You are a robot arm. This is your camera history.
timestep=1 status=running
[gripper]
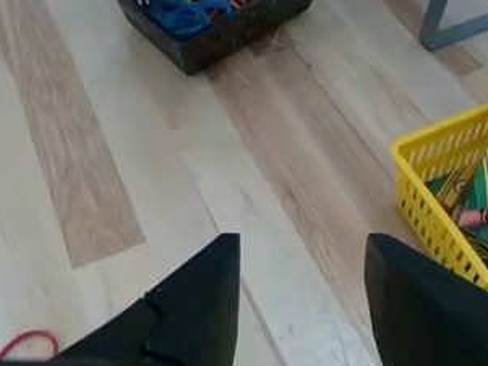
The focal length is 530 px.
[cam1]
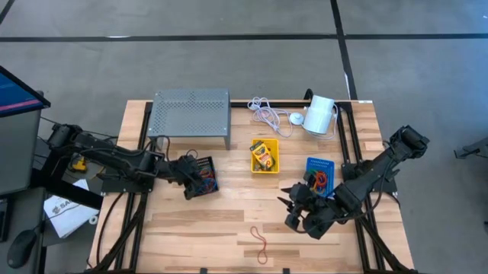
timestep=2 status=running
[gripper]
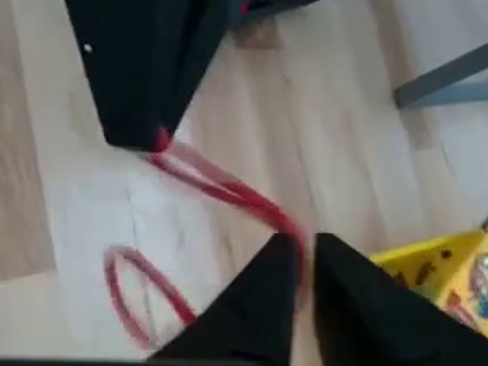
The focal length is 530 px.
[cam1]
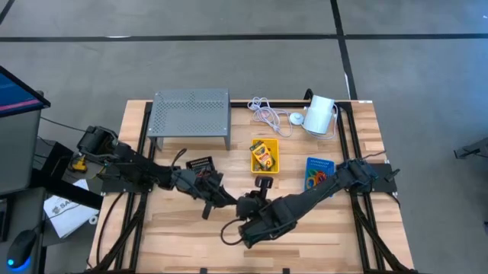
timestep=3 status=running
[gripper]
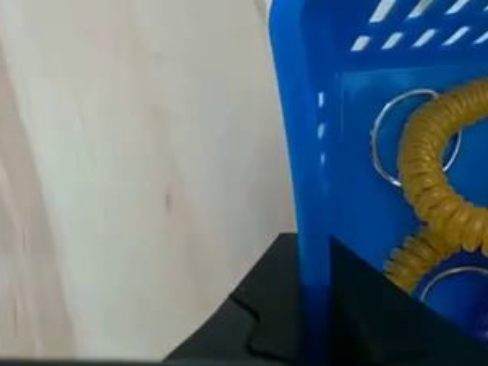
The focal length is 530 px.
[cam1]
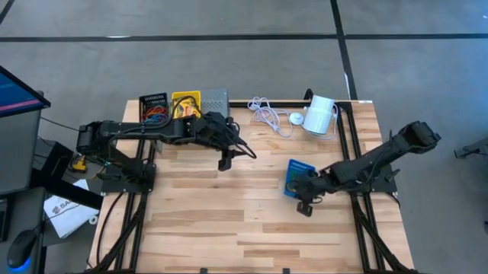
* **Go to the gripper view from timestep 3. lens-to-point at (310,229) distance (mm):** 78
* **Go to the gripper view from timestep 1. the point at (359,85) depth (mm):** 401
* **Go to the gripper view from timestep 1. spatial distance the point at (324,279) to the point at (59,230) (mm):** 167
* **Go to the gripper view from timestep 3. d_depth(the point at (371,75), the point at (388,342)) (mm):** 72
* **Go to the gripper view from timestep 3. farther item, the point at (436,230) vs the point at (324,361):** point at (436,230)
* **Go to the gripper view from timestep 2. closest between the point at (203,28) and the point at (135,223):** point at (203,28)
